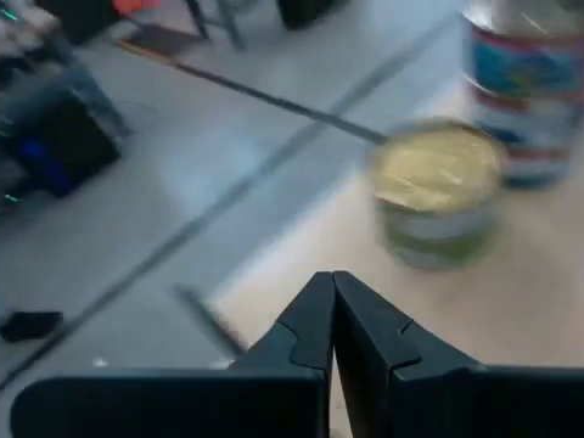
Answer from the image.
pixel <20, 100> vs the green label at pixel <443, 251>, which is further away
pixel <20, 100>
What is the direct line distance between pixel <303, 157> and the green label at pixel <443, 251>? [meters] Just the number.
1.71
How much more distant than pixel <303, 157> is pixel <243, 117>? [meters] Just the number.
0.44
